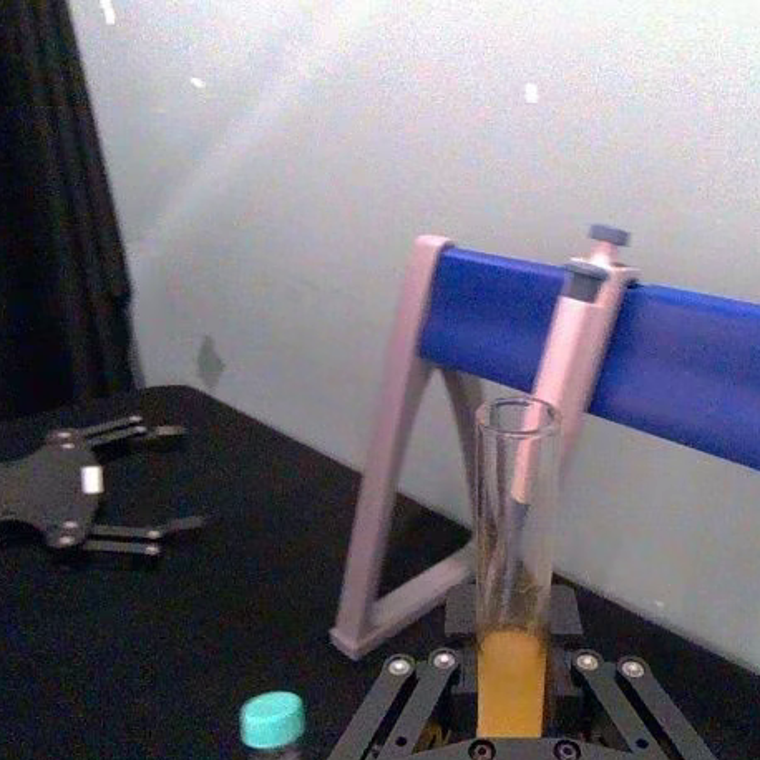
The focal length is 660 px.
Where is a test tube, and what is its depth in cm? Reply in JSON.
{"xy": [515, 496], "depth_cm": 12.3}
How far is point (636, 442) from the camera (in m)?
0.463
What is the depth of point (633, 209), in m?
0.419
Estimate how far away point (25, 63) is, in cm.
81.0
